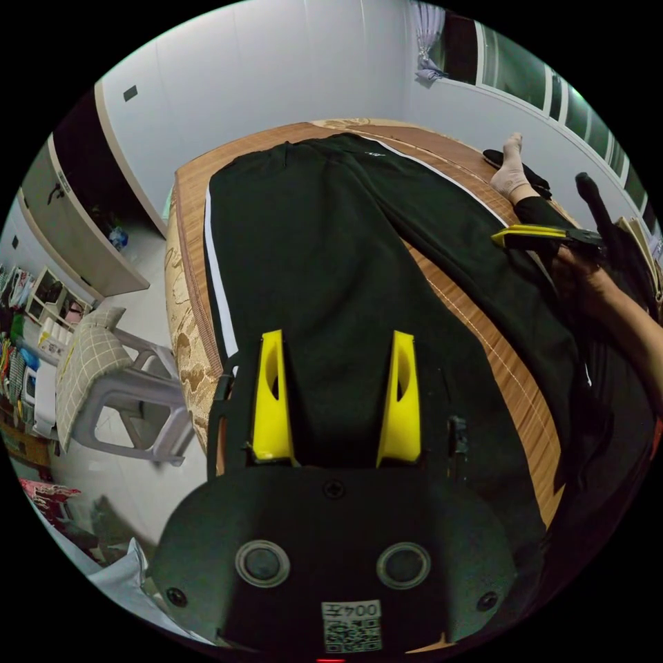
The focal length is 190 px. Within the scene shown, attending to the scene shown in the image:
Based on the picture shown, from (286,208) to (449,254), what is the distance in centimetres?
29.2

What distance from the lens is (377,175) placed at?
1.224 ft

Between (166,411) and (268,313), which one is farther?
(166,411)

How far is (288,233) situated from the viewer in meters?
0.277

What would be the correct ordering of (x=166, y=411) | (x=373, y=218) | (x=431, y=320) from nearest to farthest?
1. (x=431, y=320)
2. (x=373, y=218)
3. (x=166, y=411)

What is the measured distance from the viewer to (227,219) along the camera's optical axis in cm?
30.3

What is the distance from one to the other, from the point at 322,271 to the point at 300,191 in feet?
0.769

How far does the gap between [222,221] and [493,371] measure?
20.13 inches

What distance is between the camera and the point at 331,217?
0.936ft

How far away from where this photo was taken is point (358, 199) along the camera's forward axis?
11.58 inches

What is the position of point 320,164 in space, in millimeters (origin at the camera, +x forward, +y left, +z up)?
(378, 35, 440)

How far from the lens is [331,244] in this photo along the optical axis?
0.866ft

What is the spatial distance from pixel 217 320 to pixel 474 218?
1.693 ft

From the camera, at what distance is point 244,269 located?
249 mm

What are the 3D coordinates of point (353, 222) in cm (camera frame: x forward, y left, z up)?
(27.8, -3.1, 18.3)

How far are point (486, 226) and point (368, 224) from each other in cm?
28.4

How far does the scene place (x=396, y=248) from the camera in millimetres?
258

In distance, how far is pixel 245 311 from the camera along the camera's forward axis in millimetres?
219

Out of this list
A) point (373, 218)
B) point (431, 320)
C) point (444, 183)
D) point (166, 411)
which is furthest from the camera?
point (166, 411)

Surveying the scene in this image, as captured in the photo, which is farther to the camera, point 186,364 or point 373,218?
point 373,218

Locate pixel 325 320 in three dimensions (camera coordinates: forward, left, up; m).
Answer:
(0.217, 0.010, 0.019)

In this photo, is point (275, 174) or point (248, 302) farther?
point (275, 174)

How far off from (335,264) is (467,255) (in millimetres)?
221
